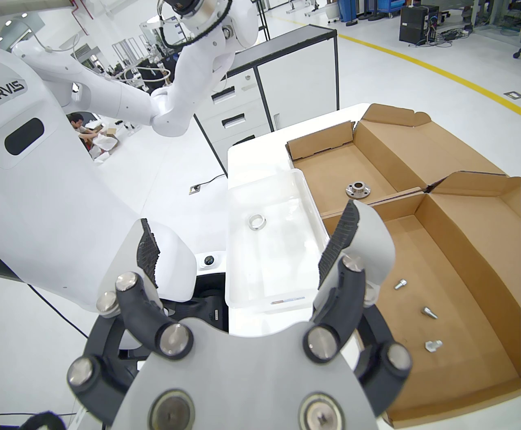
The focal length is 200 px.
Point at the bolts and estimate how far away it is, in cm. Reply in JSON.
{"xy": [428, 312], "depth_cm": 28.9}
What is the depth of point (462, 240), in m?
0.296
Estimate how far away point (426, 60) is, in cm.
219.8
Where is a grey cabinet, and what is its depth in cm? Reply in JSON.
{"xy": [284, 78], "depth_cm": 89.6}
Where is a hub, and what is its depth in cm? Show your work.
Pixel: (358, 190)
Opposite edges: (346, 194), (369, 187)
Apparent size = √((369 − 346)² + (194 − 187)²) = 24 px
True size ≈ 5.8 cm
Depth = focal length × true size / apparent size = 200 × 5.8 / 24 = 48.3 cm
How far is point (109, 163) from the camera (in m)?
3.658
